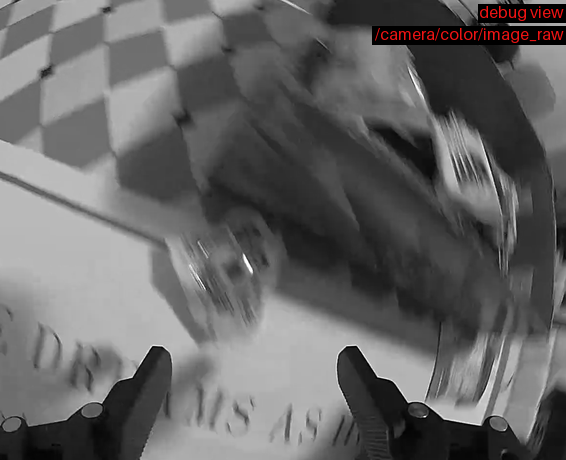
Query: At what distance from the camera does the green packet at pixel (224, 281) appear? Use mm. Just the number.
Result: 155
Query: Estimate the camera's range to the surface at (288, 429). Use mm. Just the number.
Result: 168
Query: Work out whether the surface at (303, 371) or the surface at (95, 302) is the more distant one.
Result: surface at (303, 371)
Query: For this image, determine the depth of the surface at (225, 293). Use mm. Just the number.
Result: 155
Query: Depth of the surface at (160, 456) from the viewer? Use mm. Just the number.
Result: 128
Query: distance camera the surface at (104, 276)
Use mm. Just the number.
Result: 137
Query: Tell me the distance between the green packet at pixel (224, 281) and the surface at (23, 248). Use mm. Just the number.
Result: 118
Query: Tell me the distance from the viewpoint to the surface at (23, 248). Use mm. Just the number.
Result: 118
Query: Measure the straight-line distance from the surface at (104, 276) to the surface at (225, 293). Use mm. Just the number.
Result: 68
